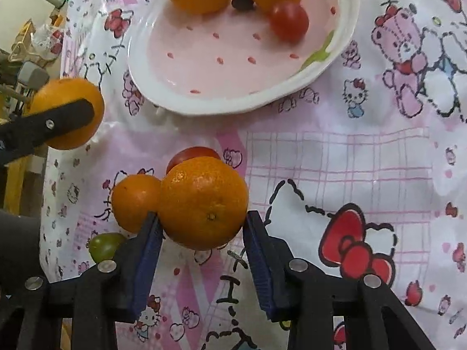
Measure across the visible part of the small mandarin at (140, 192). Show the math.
True size ≈ 4.0 cm
Opposite edges: (116, 220), (155, 176)
Size in pixels = √((155 - 116)² + (220 - 176)²) = 59 px
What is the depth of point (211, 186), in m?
0.11
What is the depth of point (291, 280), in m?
0.07
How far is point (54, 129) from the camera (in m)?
0.13
